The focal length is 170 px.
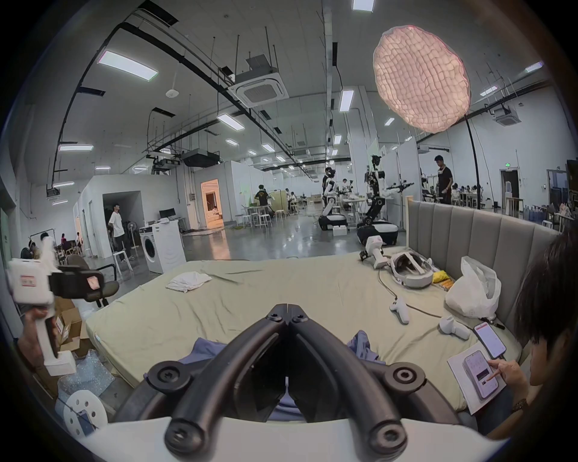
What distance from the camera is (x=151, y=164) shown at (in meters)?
5.844

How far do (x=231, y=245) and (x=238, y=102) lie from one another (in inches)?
149.37

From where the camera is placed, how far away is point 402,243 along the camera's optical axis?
2473 mm

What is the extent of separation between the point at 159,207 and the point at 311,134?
26.052 feet

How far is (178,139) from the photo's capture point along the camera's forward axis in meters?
4.669

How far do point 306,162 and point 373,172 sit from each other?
5.492 m

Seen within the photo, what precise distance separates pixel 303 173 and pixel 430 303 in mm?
7609

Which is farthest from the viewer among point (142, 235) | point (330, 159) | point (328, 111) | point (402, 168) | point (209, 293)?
point (330, 159)

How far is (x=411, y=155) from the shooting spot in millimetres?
2236

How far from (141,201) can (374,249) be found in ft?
26.110

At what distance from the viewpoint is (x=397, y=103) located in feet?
3.072

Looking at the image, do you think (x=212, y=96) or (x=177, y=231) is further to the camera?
(x=212, y=96)

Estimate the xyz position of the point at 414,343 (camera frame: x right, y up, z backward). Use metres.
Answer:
(0.381, -0.343, -0.353)

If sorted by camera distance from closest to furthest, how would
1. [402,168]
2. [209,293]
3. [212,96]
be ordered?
[209,293] → [402,168] → [212,96]

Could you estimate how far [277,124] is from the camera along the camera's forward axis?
729.6 cm

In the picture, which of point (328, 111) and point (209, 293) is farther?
point (328, 111)

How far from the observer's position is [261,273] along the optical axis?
1066 mm

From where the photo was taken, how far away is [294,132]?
24.906 ft

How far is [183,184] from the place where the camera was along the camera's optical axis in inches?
269.92

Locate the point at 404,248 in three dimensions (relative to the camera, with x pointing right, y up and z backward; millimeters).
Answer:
(850, -130, -1073)

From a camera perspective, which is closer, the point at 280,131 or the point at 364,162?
the point at 364,162

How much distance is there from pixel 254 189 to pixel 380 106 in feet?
22.744

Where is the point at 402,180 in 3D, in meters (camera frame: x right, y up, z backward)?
(2.254, 1.010, -2.829)
